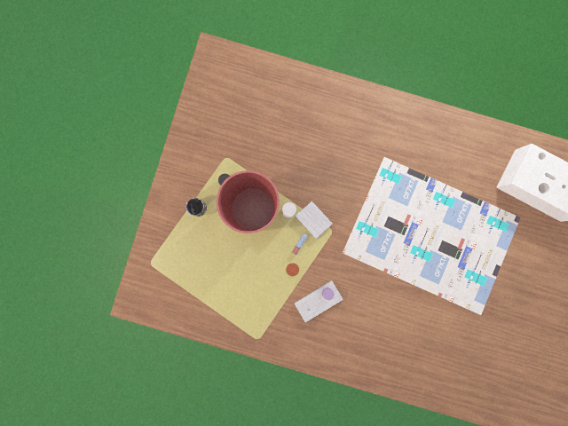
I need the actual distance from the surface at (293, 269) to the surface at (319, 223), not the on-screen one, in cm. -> Around 10.3 cm
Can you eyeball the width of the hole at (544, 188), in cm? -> Around 2.2 cm
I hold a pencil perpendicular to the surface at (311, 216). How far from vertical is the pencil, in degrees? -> Around 0°
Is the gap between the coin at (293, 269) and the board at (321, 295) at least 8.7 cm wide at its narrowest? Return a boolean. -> False
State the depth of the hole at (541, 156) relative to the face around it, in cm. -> Around 1.6 cm
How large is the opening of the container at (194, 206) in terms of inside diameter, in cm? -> Around 3.1 cm
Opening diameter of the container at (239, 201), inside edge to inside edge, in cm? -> Around 9.6 cm
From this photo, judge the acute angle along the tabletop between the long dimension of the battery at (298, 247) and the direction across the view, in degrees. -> Around 59°
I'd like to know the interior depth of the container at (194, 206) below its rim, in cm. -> Around 3.6 cm
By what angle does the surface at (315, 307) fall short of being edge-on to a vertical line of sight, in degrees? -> Around 90°
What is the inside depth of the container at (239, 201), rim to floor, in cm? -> Around 14.1 cm
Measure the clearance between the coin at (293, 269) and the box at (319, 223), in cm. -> Around 6.2 cm
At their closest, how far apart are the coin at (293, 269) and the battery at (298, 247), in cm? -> Around 1.6 cm
